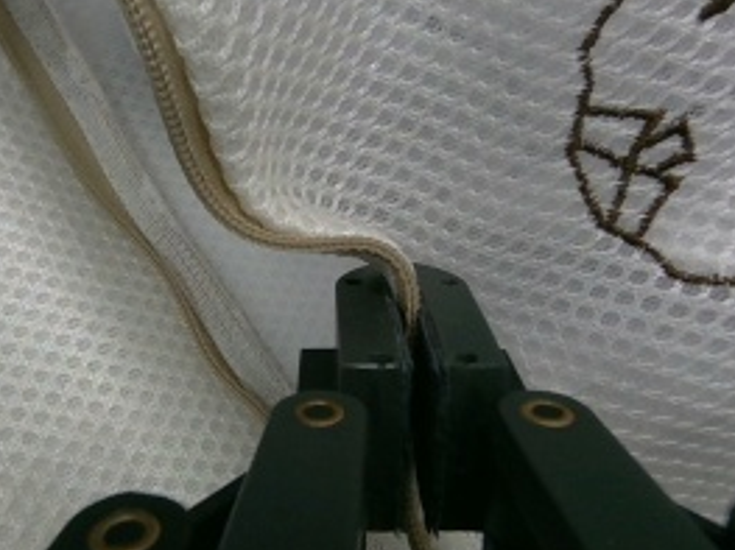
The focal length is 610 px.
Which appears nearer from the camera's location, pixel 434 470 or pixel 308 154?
pixel 434 470

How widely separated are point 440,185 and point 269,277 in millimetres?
44

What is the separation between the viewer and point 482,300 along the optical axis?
0.358 ft

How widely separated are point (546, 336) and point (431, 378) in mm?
37

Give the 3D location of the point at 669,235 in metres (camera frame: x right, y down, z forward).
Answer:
(0.056, -0.007, 0.114)

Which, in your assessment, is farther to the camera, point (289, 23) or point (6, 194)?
point (6, 194)

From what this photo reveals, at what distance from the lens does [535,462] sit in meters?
0.061

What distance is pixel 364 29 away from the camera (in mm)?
91

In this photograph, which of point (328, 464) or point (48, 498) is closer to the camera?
point (328, 464)

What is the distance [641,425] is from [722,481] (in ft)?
0.068

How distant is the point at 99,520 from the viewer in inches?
2.16

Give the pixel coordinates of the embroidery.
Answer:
[630,166]

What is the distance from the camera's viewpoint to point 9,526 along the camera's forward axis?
0.337 feet

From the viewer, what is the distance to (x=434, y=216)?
10.2 cm

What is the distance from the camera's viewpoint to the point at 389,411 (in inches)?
3.06

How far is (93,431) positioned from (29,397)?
0.047 ft

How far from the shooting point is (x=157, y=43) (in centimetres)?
9.0

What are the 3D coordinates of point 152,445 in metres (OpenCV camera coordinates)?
(-0.042, 0.034, 0.118)
